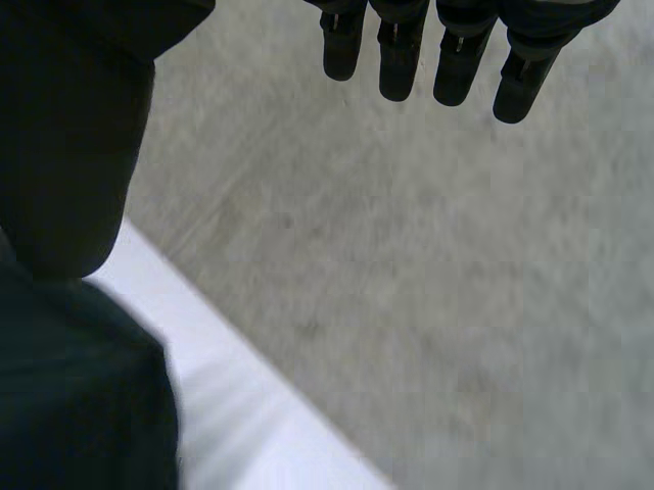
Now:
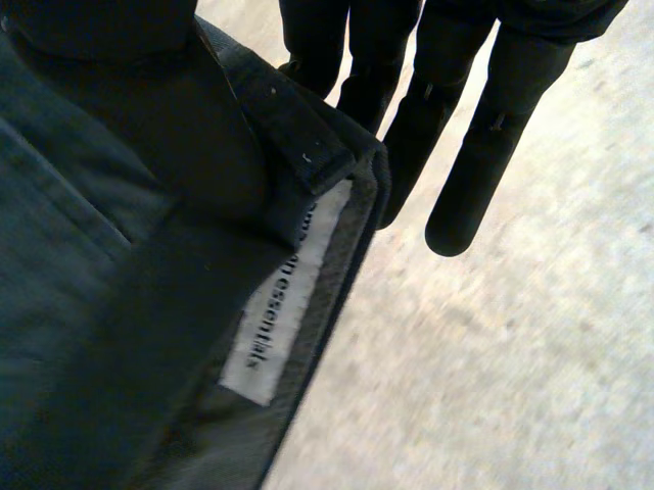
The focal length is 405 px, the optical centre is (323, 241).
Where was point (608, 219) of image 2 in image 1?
out of view
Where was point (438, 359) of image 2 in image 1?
[618, 115]
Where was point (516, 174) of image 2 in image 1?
out of view
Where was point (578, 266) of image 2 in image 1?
out of view
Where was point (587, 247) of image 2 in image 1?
out of view
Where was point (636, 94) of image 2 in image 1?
out of view
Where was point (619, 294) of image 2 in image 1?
out of view
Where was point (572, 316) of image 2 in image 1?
out of view
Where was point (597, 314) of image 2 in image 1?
out of view
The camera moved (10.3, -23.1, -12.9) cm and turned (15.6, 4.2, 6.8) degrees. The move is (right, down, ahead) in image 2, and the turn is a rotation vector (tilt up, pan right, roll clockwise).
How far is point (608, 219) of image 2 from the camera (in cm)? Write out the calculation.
Match in image 1: out of view, so can't triangulate
Depth by eye ~ 64.2 cm
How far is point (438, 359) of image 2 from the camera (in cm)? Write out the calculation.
Match in image 1: (618, 115)
Lens distortion: small
With the camera's turn undone = (618, 115) rotated by (-15.6, -4.2, -6.8) degrees = (552, 203)
Disparity in y = 203 - 359 = -156 px
Pixels from centre = 203 - 241 = -38 px
Depth = (focal length * move down - pixels from centre * move ahead) / disparity = (405 * (-23.1) - (-38) * (-12.9)) / (-156) = (-9355.5 - 490.2) / (-156) = -9845.7 / (-156) = 63.1 cm
